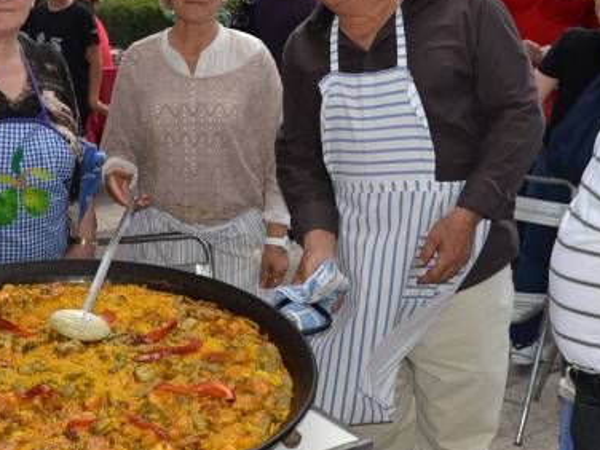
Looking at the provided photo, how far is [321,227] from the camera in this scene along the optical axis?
3002mm

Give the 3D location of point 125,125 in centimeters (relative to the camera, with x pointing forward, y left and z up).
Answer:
(354, 65, 37)

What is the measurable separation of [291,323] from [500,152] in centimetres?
90

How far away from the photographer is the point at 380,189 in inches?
114

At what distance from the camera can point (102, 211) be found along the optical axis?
801cm

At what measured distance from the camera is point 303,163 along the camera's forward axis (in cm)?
310

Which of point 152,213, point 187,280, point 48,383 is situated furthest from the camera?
point 152,213

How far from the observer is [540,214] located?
171 inches

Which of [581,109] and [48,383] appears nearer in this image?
[48,383]

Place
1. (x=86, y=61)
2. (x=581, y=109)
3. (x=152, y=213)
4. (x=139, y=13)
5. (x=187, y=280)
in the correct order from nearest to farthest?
(x=187, y=280), (x=152, y=213), (x=581, y=109), (x=86, y=61), (x=139, y=13)

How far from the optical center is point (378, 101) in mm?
2839

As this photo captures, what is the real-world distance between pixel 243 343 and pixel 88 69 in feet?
15.9

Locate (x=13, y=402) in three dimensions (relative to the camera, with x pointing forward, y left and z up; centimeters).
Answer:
(202, 61, -38)

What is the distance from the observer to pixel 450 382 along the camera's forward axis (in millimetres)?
3065

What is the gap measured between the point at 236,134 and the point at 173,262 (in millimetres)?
537

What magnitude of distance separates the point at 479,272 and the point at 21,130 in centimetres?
145

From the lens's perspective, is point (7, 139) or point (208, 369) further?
point (7, 139)

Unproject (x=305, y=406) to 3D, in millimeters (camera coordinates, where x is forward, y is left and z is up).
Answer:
(1947, -10, -363)

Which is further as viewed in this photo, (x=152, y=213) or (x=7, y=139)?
(x=152, y=213)

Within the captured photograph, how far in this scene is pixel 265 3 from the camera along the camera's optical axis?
19.3 feet

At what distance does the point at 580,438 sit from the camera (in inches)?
93.8

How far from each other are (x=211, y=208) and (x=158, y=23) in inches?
401

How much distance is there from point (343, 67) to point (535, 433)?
245 cm
